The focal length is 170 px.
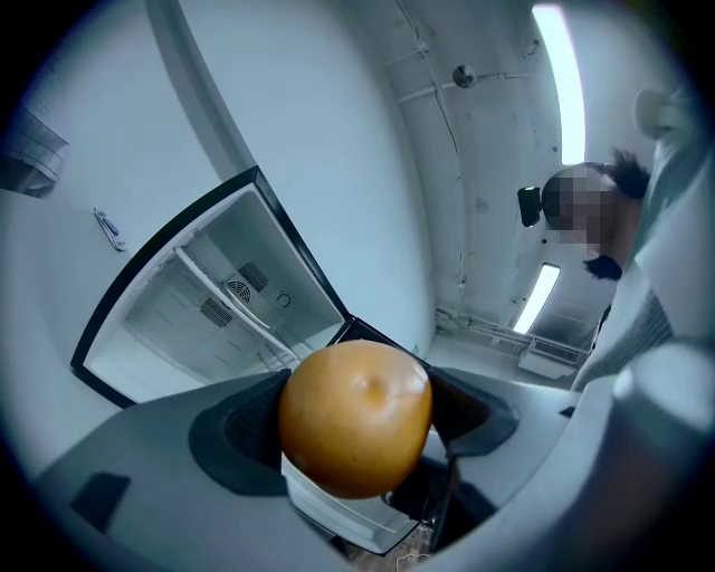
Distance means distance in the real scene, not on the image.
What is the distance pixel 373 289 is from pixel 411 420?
1442 millimetres

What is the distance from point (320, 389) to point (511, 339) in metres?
3.765

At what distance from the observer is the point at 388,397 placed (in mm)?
76

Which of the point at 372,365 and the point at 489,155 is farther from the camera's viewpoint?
the point at 489,155

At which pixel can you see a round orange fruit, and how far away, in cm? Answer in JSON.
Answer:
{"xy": [355, 418], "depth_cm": 6.8}

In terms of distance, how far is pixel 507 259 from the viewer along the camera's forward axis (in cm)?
182.8

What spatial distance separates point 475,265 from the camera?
221.2 cm

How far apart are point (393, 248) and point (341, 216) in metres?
0.705

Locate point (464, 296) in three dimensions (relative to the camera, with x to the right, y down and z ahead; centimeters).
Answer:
(187.1, 17.5, 271.2)

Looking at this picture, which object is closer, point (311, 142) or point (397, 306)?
point (311, 142)

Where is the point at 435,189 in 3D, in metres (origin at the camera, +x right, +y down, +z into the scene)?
(0.879, -1.123, 1.689)

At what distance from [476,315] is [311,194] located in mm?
3292

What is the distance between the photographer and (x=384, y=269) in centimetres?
156.3

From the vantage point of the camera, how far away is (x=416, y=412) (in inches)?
2.99

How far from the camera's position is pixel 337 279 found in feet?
3.888

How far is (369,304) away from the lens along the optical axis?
1.503 metres

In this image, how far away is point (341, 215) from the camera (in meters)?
1.076

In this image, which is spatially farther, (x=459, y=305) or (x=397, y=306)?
(x=459, y=305)
